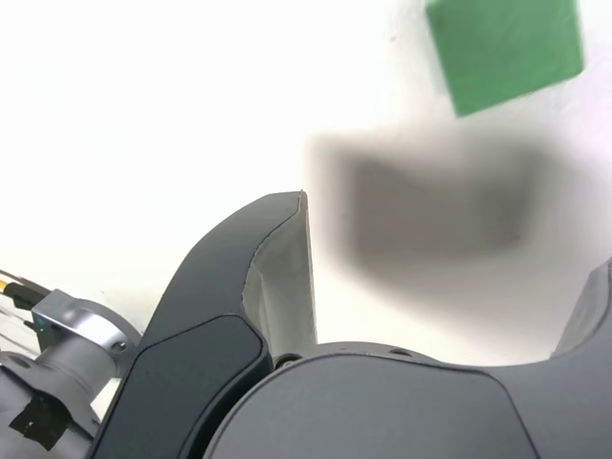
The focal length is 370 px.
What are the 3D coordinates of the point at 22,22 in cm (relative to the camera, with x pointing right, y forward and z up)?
(-16.2, 21.4, 12.0)

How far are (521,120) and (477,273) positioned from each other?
90 millimetres

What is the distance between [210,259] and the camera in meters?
0.09

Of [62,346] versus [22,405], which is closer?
[22,405]

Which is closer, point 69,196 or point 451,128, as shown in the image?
point 451,128

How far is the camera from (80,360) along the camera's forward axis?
33.7 centimetres

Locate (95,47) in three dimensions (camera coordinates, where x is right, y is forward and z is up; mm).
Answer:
(-118, 209, 103)

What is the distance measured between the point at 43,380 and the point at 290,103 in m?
0.30

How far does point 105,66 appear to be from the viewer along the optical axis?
214mm

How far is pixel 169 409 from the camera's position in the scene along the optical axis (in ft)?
0.20

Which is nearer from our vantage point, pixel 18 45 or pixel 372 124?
pixel 372 124

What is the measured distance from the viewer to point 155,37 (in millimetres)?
195

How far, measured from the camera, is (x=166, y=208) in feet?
0.86

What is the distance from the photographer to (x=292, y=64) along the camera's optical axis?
183 millimetres

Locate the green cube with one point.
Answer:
(504, 48)

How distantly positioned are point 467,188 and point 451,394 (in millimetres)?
157

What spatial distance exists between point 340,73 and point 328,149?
0.04m

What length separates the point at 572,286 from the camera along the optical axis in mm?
203
